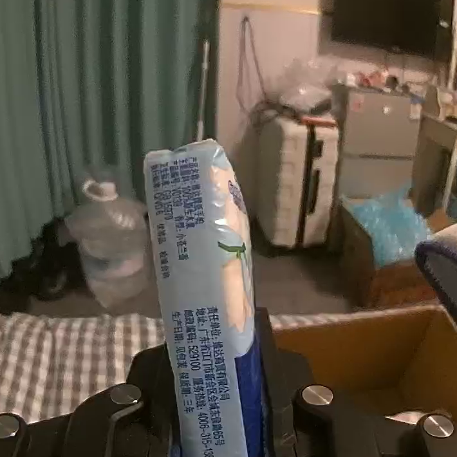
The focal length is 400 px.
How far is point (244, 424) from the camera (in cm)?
7.0
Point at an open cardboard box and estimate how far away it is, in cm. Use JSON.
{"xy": [382, 353], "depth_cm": 30.9}
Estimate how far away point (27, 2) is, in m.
1.51
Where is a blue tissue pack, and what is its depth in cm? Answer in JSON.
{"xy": [208, 289], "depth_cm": 7.7}
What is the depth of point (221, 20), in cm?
176.2
